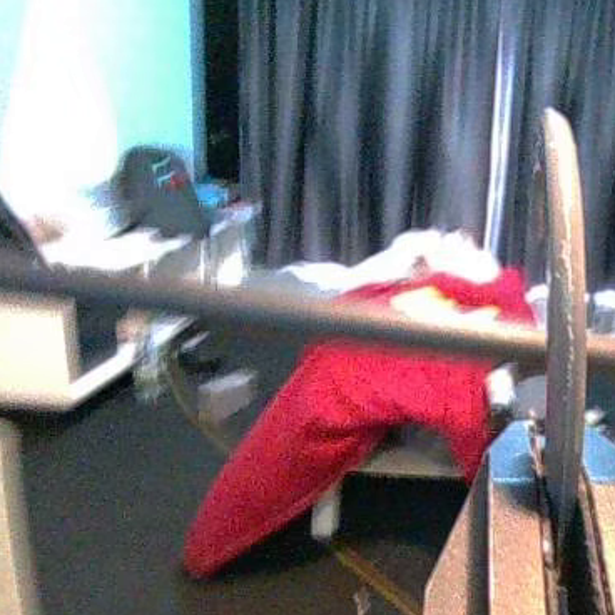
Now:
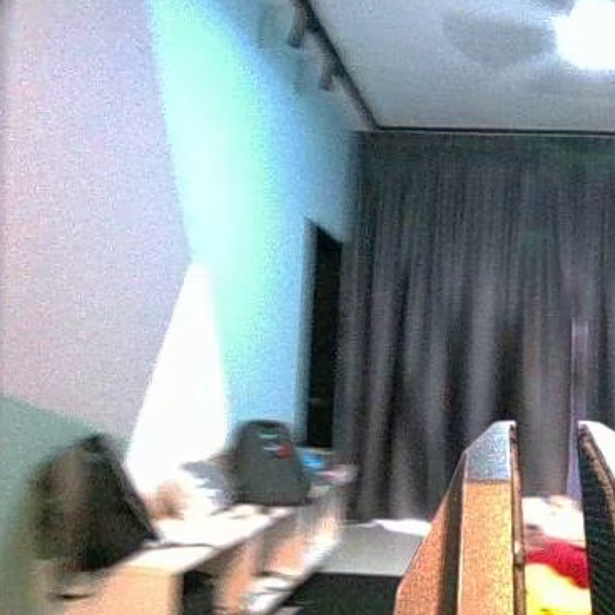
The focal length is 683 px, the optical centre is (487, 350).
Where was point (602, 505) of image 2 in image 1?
on the gripper
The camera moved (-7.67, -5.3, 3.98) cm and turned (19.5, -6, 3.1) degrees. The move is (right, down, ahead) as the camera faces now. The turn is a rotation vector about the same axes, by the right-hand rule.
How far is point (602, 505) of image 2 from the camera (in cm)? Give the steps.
In image 1: it moves with the camera, so can't triangulate
Estimated depth ~ 8.8 cm
